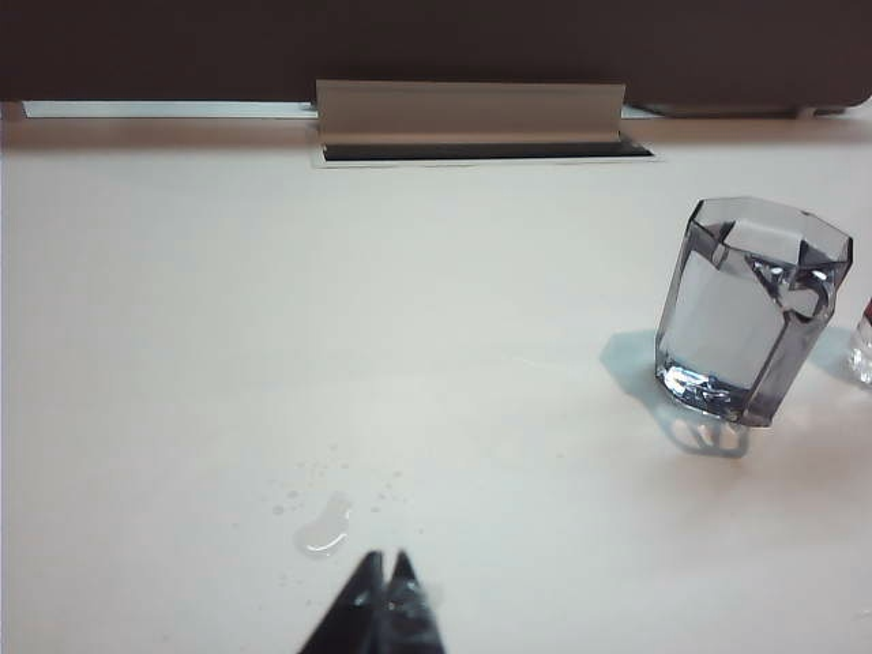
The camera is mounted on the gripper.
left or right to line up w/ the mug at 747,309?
Right
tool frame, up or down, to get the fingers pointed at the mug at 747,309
Down
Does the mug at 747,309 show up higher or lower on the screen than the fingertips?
Higher
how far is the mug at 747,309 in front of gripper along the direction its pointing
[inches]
7.9 inches
